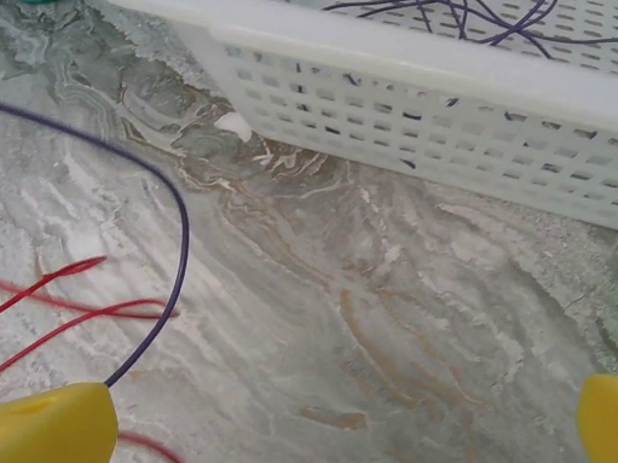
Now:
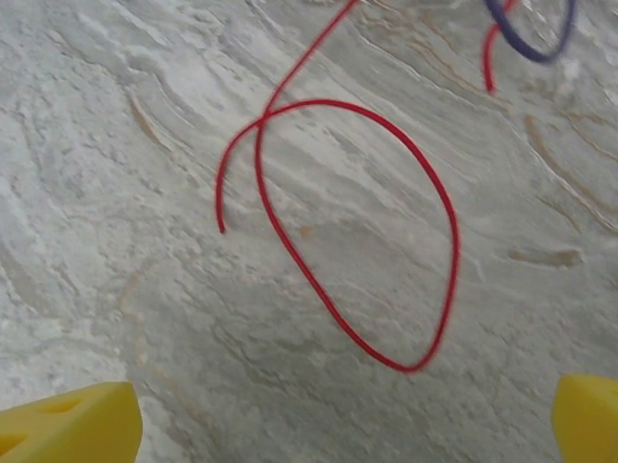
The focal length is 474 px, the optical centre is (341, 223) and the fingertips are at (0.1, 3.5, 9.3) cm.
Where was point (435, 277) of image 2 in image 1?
[231, 426]
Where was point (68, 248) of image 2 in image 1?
out of view
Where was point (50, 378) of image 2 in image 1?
out of view
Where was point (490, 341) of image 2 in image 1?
out of view
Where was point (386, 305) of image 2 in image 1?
[184, 447]
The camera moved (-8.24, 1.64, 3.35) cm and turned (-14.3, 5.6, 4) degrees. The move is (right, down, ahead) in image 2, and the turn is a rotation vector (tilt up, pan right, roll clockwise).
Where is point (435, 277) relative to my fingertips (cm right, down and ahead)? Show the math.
In image 1: (231, 426)
Lens distortion: small
Corrected for the turn = (231, 426) rotated by (14.3, -5.6, -4) degrees = (201, 309)
Disparity in x = 201 − 435 = -234 px
Pixels from centre = 201 − 341 = -140 px
Depth = (focal length × move right − pixels from centre × move ahead) ÷ disparity = (474 × (-8.24) − (-140) × 3.35) ÷ (-234) = (-3905.76 − (-469)) ÷ (-234) = -3436.76 ÷ (-234) = 14.7 cm
Right of the camera = (x − centre x) × depth ÷ focal length = (435 − 341) × 14.7 ÷ 474 = 2.9 cm
Down from the camera = (y − centre y) × depth ÷ focal length = (277 − 223) × 14.7 ÷ 474 = 1.7 cm
From the fingertips = (right, down, depth) − fingertips = (2.9, 1.7, 14.7) − (0.1, 3.5, 9.3) = (2.8, -1.8, 5.4) cm
Would closing now pinch that exact spot? no
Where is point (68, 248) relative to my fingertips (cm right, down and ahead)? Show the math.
In image 1: out of view, so can't triangulate
Depth ≈ 14.1 cm
Right of the camera = (x − centre x) × depth ÷ focal length = (68 − 341) × 14.1 ÷ 474 = -8.1 cm
Down from the camera = (y − centre y) × depth ÷ focal length = (248 − 223) × 14.1 ÷ 474 = 0.7 cm
From the fingertips = (right, down, depth) − fingertips = (-8.1, 0.7, 14.1) − (0.1, 3.5, 9.3) = (-8.2, -2.8, 4.8) cm
Would closing now pinch that exact spot? no
